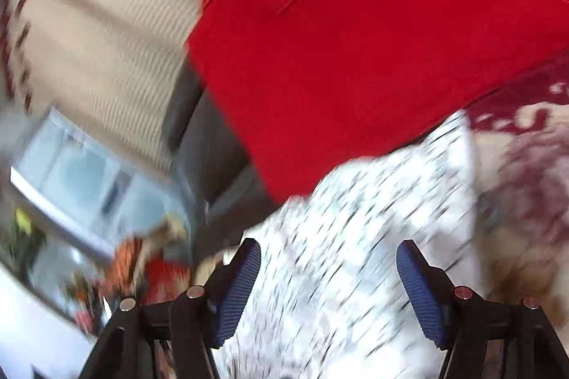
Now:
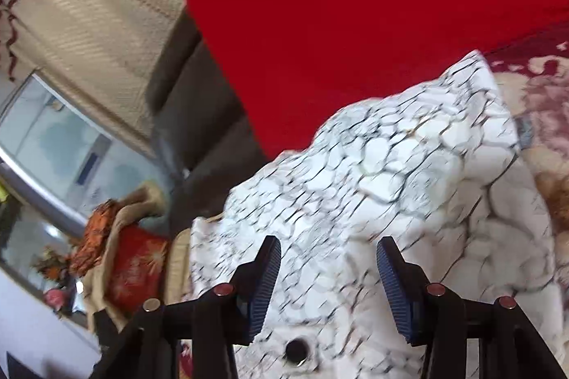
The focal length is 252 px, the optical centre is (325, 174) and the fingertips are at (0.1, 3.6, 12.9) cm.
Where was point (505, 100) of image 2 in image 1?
[480, 174]
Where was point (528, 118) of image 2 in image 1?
[500, 196]
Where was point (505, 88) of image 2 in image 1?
[485, 155]
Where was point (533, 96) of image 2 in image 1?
[513, 164]
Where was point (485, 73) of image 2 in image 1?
[461, 146]
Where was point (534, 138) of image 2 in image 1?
[501, 221]
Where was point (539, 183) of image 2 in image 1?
[497, 268]
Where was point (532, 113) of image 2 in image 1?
[507, 188]
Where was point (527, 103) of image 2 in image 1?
[504, 174]
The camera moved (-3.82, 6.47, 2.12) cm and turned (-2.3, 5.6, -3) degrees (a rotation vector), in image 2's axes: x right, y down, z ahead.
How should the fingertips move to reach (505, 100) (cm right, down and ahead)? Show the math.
Same point in image 1: (480, 174)
Lens distortion: too large to triangulate
Estimated depth ~ 20.8 cm
Right of the camera ~ 19.1 cm
Down from the camera ~ -7.9 cm
Offset = (right, down, depth) - fingertips = (19.1, -7.9, 20.8) - (0.1, 3.6, 12.9) = (19.0, -11.5, 7.9) cm
Between the fingers? no
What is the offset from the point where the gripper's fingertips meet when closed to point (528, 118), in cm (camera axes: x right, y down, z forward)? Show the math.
Same point in image 1: (500, 196)
Lens distortion: too large to triangulate
Estimated depth ~ 17.7 cm
Right of the camera ~ 19.4 cm
Down from the camera ~ -5.3 cm
Offset = (right, down, depth) - fingertips = (19.4, -5.3, 17.7) - (0.1, 3.6, 12.9) = (19.3, -8.9, 4.8) cm
Between the fingers? no
